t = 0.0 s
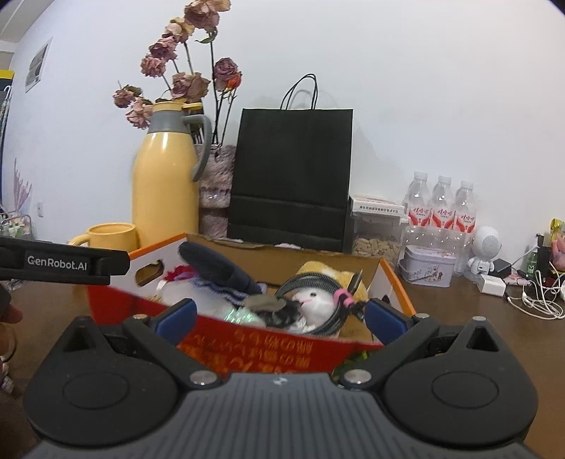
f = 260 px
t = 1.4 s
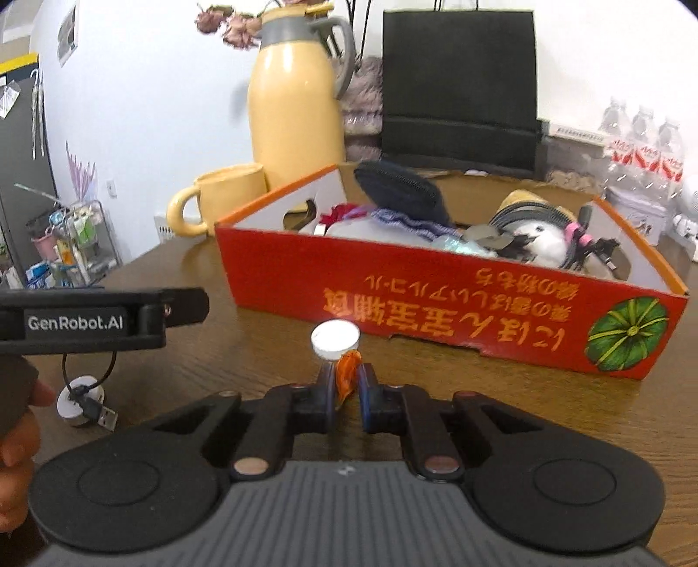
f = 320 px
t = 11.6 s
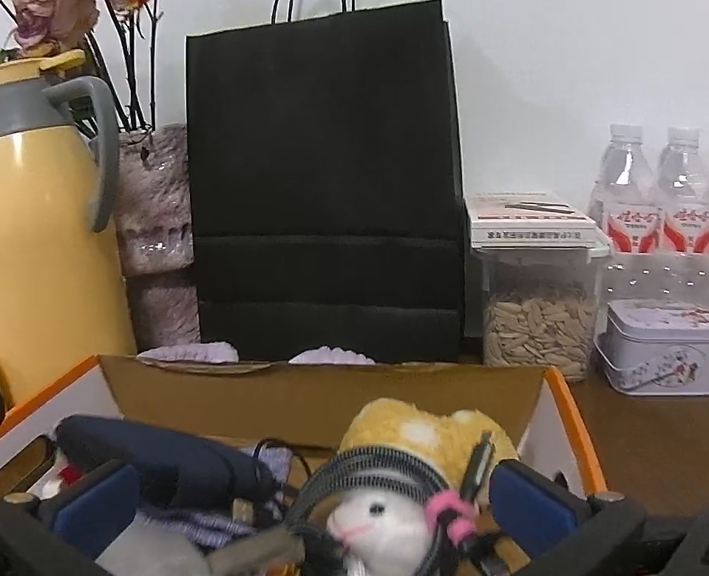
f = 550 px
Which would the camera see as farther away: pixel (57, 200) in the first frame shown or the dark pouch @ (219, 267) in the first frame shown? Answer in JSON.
{"answer": "pixel (57, 200) in the first frame shown"}
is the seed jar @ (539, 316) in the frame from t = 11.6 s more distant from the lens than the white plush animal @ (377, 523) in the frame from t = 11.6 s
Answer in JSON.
{"answer": true}
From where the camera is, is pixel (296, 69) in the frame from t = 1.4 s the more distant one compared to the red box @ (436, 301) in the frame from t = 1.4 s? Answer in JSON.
{"answer": true}
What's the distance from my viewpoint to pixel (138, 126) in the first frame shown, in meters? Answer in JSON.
{"answer_m": 0.483}
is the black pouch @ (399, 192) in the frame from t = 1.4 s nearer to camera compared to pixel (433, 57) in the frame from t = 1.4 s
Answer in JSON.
{"answer": true}
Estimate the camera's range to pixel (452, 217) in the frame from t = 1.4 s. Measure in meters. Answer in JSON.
{"answer_m": 0.370}
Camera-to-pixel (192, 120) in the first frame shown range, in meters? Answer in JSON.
{"answer_m": 0.437}
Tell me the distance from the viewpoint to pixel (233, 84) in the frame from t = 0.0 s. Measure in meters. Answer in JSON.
{"answer_m": 0.404}
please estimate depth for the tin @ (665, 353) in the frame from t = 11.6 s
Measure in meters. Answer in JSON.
{"answer_m": 0.407}
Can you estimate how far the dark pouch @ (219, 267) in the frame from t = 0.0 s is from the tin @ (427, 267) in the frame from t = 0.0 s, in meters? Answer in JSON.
{"answer_m": 0.400}
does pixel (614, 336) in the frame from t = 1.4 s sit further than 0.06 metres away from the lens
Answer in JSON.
{"answer": true}
